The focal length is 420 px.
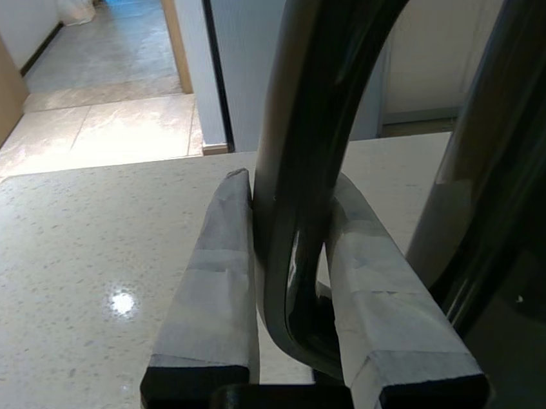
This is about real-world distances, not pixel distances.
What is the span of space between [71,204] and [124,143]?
1884 millimetres

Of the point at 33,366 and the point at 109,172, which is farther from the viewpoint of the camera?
the point at 109,172

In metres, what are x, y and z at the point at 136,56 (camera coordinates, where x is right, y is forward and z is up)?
(-1.027, 3.077, 1.111)

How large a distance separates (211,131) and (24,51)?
2.085 metres

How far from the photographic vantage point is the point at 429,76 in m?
1.615

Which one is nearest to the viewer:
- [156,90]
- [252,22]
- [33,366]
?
[33,366]

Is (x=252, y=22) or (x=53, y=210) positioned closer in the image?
(x=53, y=210)

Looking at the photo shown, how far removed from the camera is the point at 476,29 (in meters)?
1.499

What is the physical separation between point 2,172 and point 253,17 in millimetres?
1510

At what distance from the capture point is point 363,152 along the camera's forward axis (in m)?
0.434

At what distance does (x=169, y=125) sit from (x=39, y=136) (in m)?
0.756

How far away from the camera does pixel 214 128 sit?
6.038 feet

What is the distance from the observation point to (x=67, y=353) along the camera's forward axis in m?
0.282

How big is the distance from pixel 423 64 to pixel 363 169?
1.342 metres

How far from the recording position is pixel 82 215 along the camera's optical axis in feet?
1.266

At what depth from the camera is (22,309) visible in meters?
0.311

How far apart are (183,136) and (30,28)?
6.466 ft

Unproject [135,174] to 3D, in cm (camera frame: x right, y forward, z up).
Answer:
(-14.3, 42.3, 3.0)

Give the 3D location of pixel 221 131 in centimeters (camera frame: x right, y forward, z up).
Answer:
(-23.4, 184.8, 32.1)

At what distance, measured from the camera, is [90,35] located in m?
3.544

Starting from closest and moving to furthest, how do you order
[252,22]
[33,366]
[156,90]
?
[33,366] < [252,22] < [156,90]

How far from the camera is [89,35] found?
3574 mm

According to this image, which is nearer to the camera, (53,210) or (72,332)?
(72,332)
